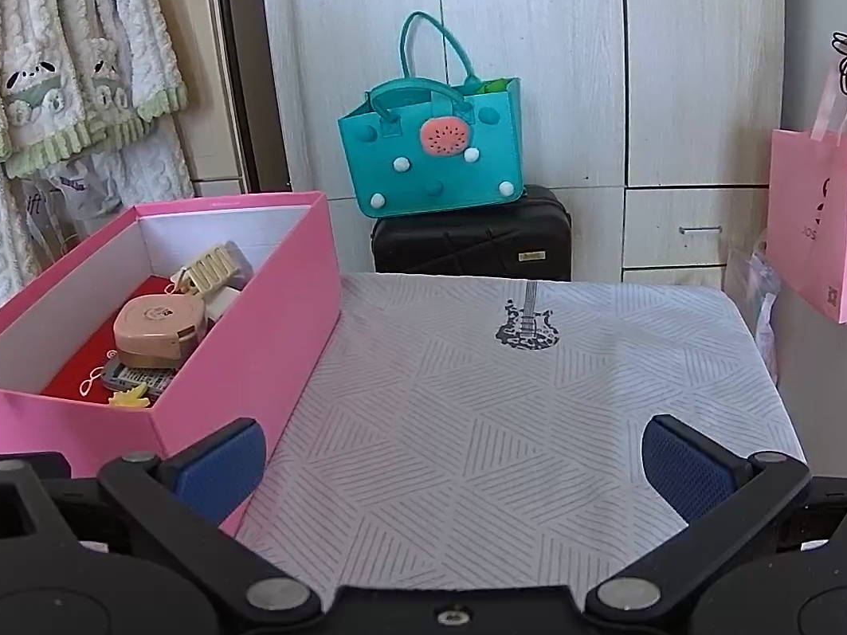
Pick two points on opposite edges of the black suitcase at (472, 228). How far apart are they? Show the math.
Real size ≈ 36.4 cm
Edges: (374, 224), (571, 234)
Size in the image = sqrt((571 - 374)^2 + (234 - 224)^2) = 197 px
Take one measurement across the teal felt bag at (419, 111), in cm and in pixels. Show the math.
Real size ≈ 31.9 cm
Edges: (338, 121), (519, 100)
Size in the image = sqrt((519 - 338)^2 + (121 - 100)^2) = 182 px
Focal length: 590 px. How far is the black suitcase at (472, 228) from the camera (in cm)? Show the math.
Depth = focal length * real size / size in the image = 590 * 36.4 / 197 = 109.0 cm
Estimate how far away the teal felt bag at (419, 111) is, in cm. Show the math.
Depth = focal length * real size / size in the image = 590 * 31.9 / 182 = 103.4 cm
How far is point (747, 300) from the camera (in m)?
1.207
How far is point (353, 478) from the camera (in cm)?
36.1
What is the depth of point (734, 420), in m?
0.372
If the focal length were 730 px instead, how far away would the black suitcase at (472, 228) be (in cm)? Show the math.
Depth = focal length * real size / size in the image = 730 * 36.4 / 197 = 134.9 cm
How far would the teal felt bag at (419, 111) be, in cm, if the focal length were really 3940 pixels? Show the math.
Depth = focal length * real size / size in the image = 3940 * 31.9 / 182 = 690.6 cm
